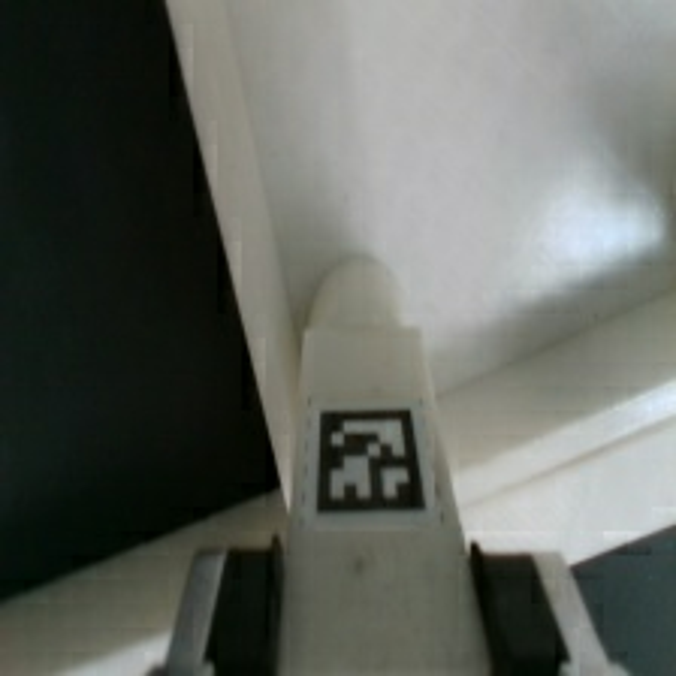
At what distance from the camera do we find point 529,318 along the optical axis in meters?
0.150

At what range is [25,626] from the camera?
0.167 meters

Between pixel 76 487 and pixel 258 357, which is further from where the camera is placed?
pixel 76 487

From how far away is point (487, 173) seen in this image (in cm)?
13.9

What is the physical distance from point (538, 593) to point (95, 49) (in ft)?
0.435

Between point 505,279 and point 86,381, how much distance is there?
135 mm

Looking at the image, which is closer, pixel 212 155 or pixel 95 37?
pixel 212 155

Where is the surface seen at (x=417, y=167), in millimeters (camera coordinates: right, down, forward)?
(22, -27, 139)

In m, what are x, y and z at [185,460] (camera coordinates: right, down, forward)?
(-0.054, 0.025, 0.164)

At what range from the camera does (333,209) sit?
0.465ft

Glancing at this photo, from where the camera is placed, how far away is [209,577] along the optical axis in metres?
0.071

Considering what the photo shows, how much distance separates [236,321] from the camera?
15.1 cm

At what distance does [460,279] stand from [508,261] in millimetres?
15

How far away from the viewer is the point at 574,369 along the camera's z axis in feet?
0.463

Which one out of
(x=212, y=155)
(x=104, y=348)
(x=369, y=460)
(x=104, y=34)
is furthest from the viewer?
(x=104, y=348)

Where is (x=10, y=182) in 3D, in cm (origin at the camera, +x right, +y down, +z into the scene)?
(-9.8, -2.5, 14.0)

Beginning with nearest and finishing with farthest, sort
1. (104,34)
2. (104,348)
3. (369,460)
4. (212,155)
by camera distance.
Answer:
(369,460) < (212,155) < (104,34) < (104,348)

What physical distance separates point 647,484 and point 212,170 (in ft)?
0.414

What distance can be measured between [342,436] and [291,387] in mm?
55

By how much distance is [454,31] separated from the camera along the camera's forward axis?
130 millimetres

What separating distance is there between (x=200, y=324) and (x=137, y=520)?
2.00 inches

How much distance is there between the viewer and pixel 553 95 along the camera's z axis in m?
0.134

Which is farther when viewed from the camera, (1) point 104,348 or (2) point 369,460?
(1) point 104,348
